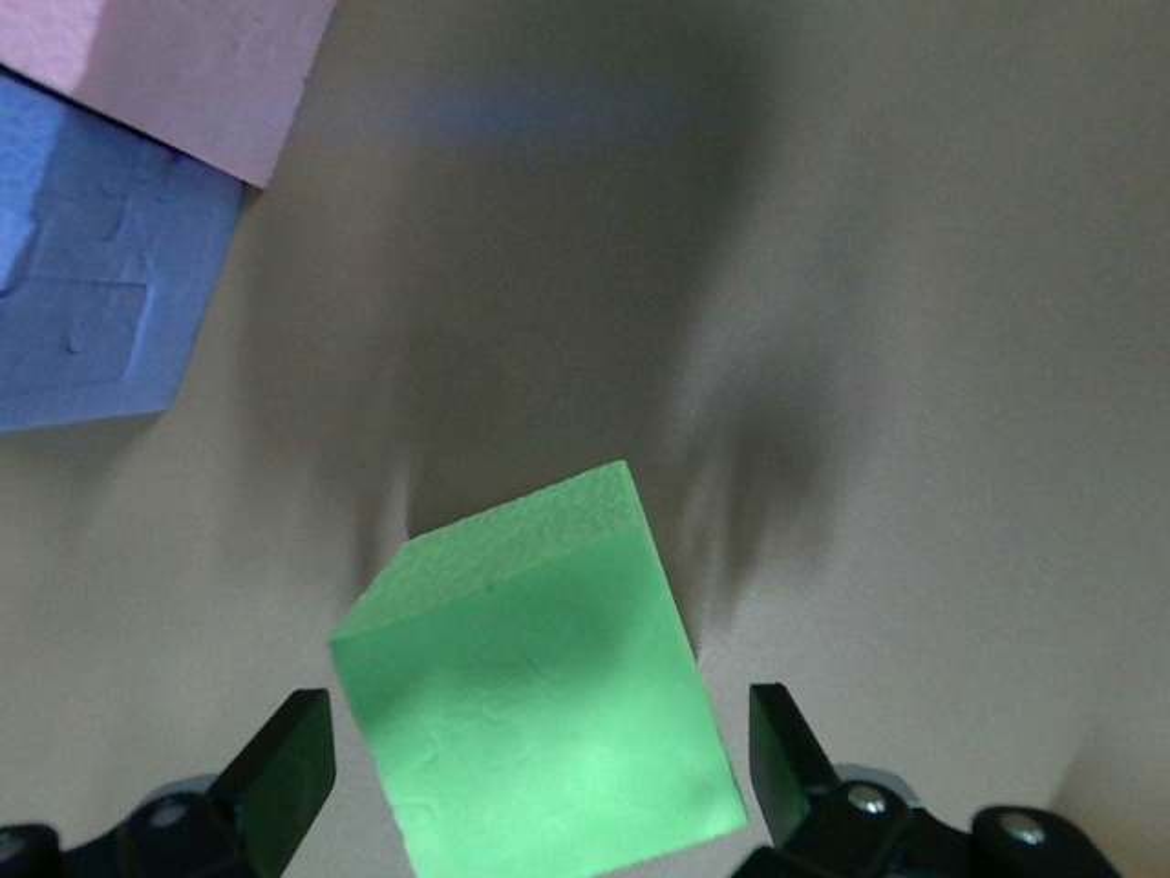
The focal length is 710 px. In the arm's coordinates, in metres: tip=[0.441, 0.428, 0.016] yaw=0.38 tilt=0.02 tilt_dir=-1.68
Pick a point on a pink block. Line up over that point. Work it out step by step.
Pink block: pixel (202, 74)
Going straight down, the gripper lands at: (542, 699)
Error right in the picture: about -0.059 m
Error up in the picture: about 0.132 m
Picture right, in the arm's axes = (cos(yaw), sin(yaw)) = (cos(0.38), sin(0.38)) = (0.929, 0.371)
Picture up, in the arm's axes = (-sin(yaw), cos(yaw)) = (-0.371, 0.929)
Move = error right * picture right + error up * picture up = -0.059 * (0.929, 0.371) + 0.132 * (-0.371, 0.929) = (-0.104, 0.101) m
Goal = tip + move = (0.441, 0.428) + (-0.104, 0.101) = (0.337, 0.529) m
Distance to move = sqrt((-0.104)^2 + 0.101^2) = 0.145 m
Lined up before the move (within 0.02 m)? 0.145 >= 0.02, so no
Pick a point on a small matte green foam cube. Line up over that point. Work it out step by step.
Small matte green foam cube: pixel (518, 672)
Going straight down, the gripper lands at: (542, 699)
Error right in the picture: about -0.001 m
Error up in the picture: about 0.027 m
Picture right, in the arm's axes = (cos(yaw), sin(yaw)) = (cos(0.38), sin(0.38)) = (0.929, 0.371)
Picture up, in the arm's axes = (-sin(yaw), cos(yaw)) = (-0.371, 0.929)
Move = error right * picture right + error up * picture up = -0.001 * (0.929, 0.371) + 0.027 * (-0.371, 0.929) = (-0.011, 0.025) m
Goal = tip + move = (0.441, 0.428) + (-0.011, 0.025) = (0.430, 0.453) m
Distance to move = sqrt((-0.011)^2 + 0.025^2) = 0.027 m
Lined up before the move (within 0.02 m)? 0.027 >= 0.02, so no
